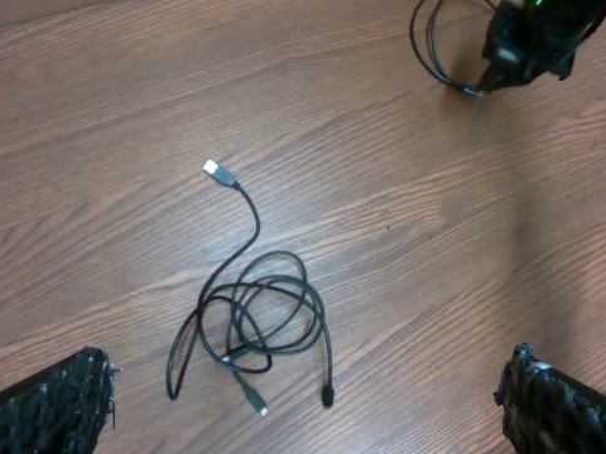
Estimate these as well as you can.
I'd like to know how much farther the spot at pixel (433, 136) is than the spot at pixel (59, 158) from where the camera is. Use millimeters. A rough figure will do. Leave out the unit. 78
Is the camera more than 1000 millimeters away from the spot at pixel (409, 244)? (yes/no) No.
Give the depth of the spot at pixel (95, 415) relative to the camera. Use millimeters. A rough figure will do. Leave out the unit. 92
i need the depth for the spot at pixel (332, 238)
Use millimeters. A rough figure will do. Leave out the unit. 520
